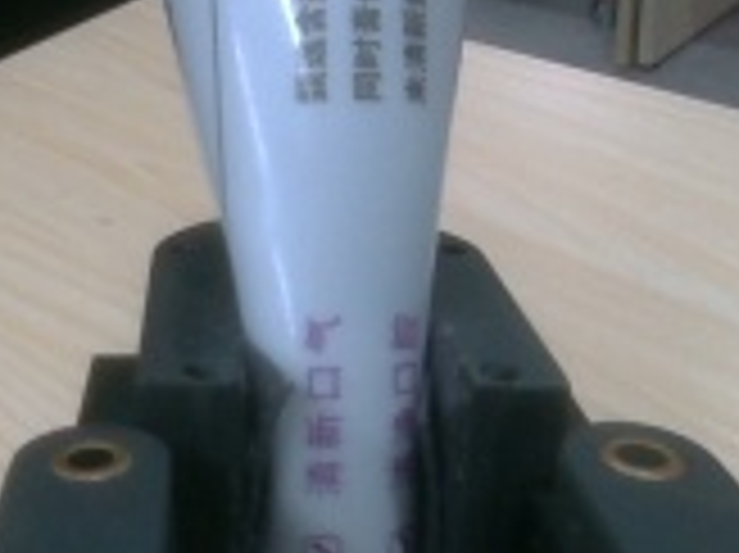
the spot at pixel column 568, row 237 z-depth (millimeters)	355
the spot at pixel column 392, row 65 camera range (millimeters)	75
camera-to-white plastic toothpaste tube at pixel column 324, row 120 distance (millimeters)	75
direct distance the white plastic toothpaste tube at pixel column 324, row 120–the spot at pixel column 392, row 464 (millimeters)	28
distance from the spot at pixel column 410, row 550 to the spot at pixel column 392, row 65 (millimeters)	39
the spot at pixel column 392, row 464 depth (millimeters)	82
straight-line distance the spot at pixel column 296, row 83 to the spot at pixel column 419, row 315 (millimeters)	21
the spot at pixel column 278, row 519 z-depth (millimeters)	81
